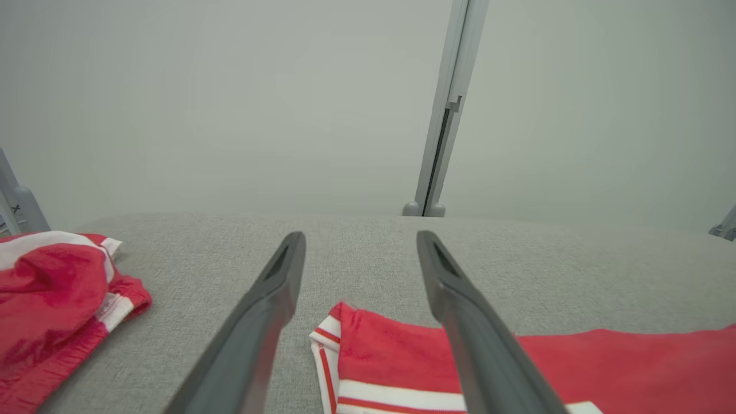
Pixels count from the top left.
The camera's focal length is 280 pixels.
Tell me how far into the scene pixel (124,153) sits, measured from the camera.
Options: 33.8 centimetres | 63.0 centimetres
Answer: 63.0 centimetres
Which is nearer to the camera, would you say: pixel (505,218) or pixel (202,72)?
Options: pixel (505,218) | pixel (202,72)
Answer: pixel (202,72)
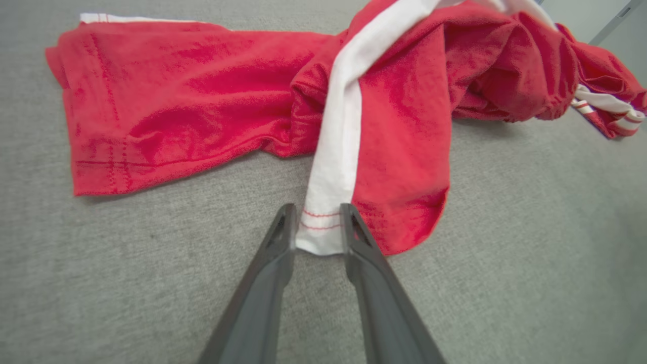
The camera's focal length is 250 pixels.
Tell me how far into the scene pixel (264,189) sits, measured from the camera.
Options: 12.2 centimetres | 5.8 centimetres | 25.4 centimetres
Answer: 12.2 centimetres
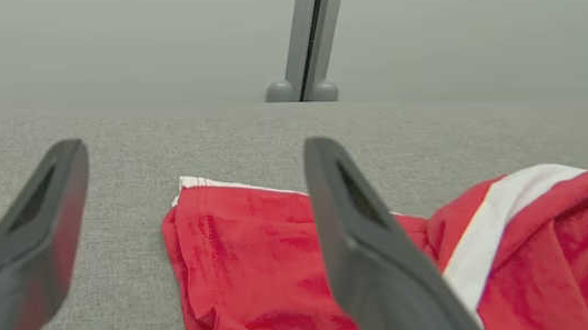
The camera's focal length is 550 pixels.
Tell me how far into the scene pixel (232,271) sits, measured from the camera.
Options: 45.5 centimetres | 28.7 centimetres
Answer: 28.7 centimetres
